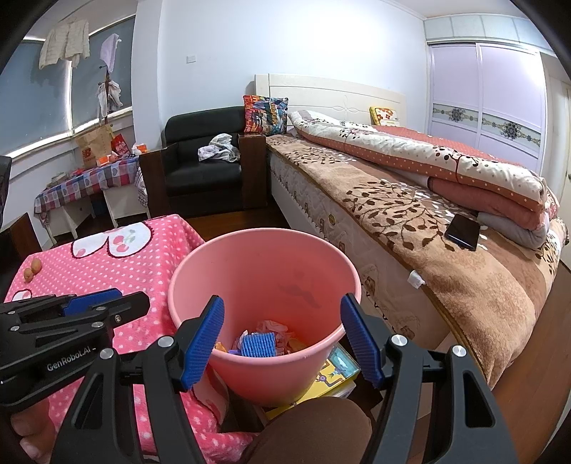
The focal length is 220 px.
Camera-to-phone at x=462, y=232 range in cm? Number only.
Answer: 34.2
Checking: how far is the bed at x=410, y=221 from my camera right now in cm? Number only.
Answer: 40.1
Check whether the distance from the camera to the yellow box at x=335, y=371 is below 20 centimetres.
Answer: no
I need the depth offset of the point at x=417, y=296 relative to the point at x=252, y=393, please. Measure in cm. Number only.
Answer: 10.4
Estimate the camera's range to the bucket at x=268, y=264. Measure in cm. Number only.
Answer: 36.5
